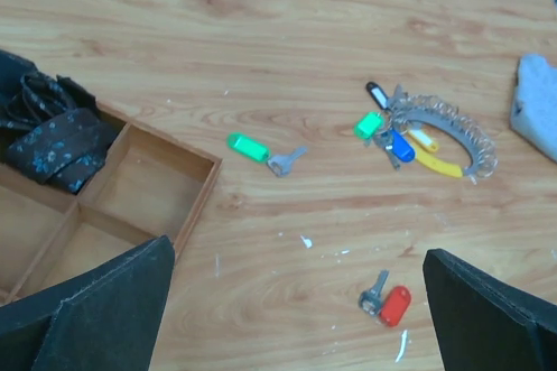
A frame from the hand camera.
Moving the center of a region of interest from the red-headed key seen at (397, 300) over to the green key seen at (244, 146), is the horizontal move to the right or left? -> Left
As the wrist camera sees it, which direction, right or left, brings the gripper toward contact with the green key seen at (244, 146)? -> Left
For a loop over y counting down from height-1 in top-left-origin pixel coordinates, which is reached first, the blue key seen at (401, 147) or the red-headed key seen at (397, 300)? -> The red-headed key
